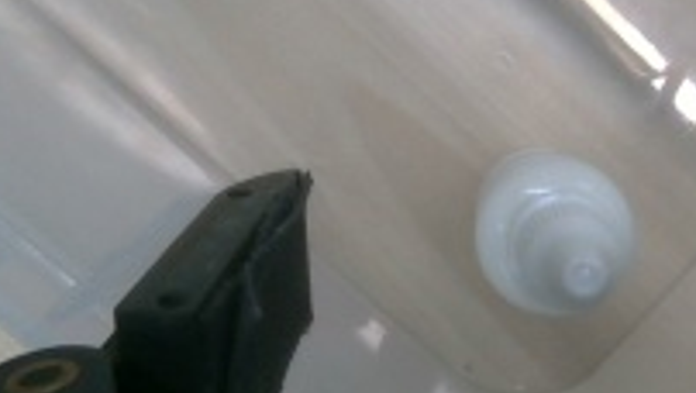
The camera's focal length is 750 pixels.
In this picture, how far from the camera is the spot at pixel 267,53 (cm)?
19.8 cm

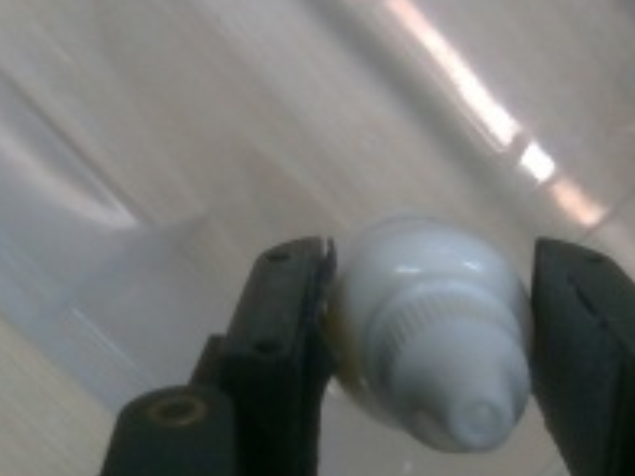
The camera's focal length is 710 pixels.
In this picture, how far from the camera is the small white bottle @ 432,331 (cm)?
8.2 cm

